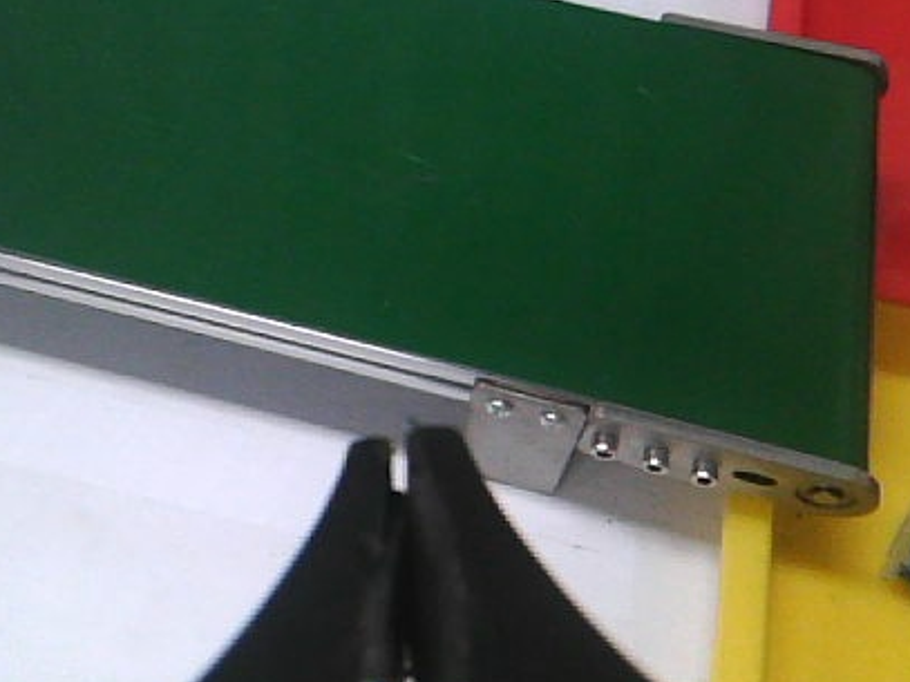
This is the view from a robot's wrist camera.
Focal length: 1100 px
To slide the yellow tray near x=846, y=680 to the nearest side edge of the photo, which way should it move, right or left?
right

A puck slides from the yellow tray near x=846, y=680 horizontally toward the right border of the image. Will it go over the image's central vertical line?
no

